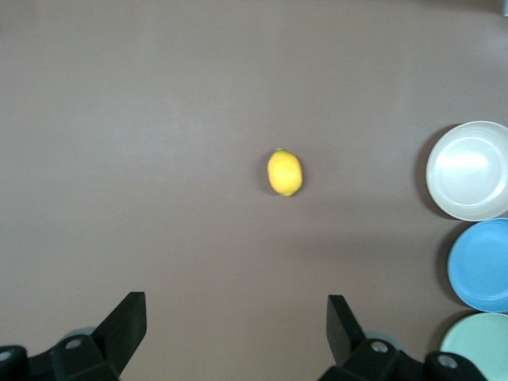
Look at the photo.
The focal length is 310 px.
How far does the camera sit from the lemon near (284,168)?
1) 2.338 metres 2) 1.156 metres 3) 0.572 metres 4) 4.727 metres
3
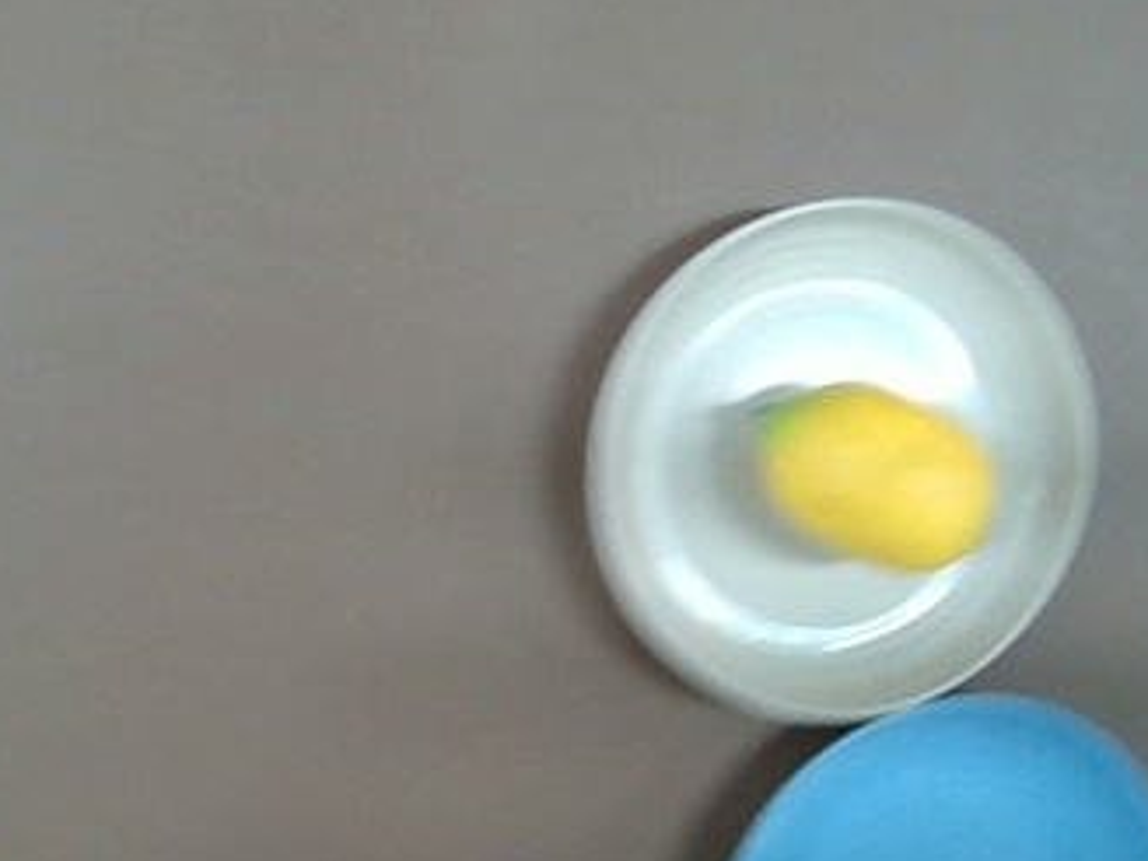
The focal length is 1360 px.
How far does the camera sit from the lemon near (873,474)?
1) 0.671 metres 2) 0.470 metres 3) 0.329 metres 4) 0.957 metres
2
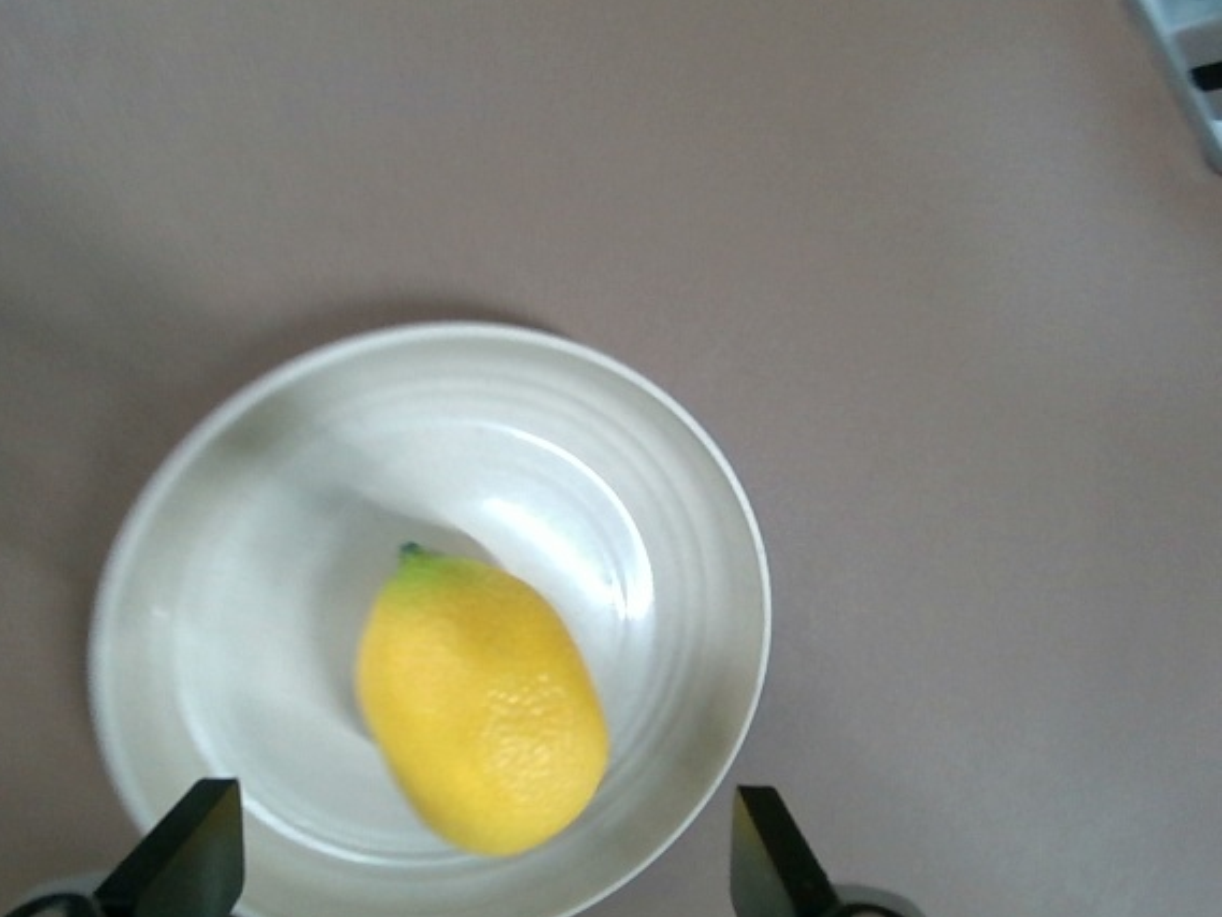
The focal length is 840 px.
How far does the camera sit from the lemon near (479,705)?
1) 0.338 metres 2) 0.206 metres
2
